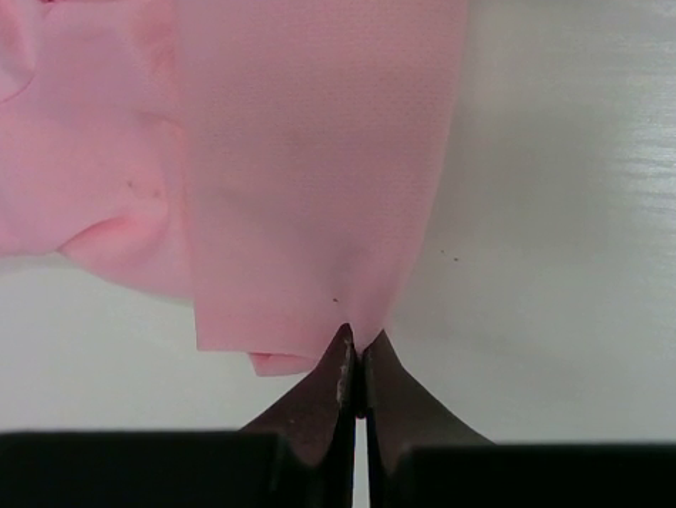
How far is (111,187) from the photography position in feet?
0.638

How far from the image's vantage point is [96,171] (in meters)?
0.196

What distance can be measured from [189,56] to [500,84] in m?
0.086

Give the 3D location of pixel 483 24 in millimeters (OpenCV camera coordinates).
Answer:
(39, -61, 146)

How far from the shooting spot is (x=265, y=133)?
158mm

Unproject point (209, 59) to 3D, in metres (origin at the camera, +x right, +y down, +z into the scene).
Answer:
(-0.035, -0.054, 0.156)

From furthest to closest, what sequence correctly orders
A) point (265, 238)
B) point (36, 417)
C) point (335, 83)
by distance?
point (36, 417) > point (265, 238) > point (335, 83)

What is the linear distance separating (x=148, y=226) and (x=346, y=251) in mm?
75

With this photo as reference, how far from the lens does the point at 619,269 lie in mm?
155

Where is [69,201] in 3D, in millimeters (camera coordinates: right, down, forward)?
(-96, -19, 202)

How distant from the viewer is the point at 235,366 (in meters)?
0.225

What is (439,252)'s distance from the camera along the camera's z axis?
17.4cm

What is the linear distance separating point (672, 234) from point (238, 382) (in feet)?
0.543

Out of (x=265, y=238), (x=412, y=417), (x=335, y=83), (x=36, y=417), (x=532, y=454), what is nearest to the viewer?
(x=532, y=454)

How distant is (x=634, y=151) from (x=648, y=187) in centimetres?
1.1

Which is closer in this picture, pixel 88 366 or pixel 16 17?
pixel 16 17

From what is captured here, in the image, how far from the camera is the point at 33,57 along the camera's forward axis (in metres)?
0.186

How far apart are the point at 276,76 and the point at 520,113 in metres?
0.067

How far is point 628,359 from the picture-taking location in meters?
0.163

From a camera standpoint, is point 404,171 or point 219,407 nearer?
point 404,171

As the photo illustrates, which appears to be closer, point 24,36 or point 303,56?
point 303,56

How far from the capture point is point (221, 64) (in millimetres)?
155

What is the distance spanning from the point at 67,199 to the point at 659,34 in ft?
0.628
